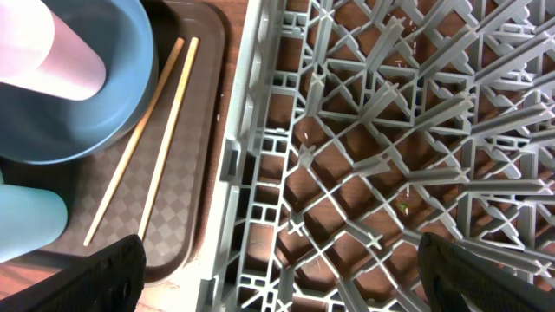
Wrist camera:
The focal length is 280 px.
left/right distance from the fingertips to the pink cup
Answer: Left by 18.8 centimetres.
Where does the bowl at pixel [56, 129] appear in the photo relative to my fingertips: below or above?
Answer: Above.
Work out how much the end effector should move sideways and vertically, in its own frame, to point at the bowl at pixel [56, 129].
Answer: Left by 24.0 centimetres, then down by 3.1 centimetres.
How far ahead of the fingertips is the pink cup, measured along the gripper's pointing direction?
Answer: Roughly 16.9 centimetres.
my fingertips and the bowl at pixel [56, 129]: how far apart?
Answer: Roughly 32.4 centimetres.
